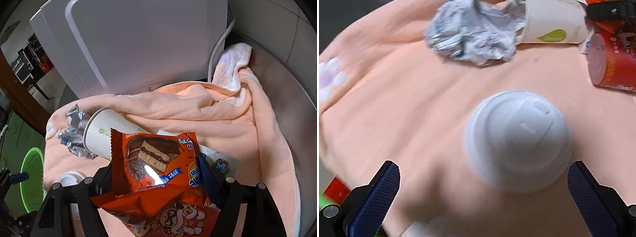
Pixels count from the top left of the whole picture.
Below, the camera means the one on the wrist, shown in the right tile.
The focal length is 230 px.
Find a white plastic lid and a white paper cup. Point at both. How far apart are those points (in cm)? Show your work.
White plastic lid: at (518, 145), depth ≈ 17.2 cm
White paper cup: at (551, 19), depth ≈ 20.6 cm
Gap across the image ≈ 12.0 cm
Depth gap = 20.6 − 17.2 = 3.4 cm
Total distance = √(gap across the image² + depth gap²) = √(12.0² + 3.4²) = 12.5 cm
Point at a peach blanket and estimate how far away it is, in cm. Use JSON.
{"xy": [392, 99], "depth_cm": 19.6}
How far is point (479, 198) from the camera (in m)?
0.162
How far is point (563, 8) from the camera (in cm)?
20.9
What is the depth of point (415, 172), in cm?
16.7
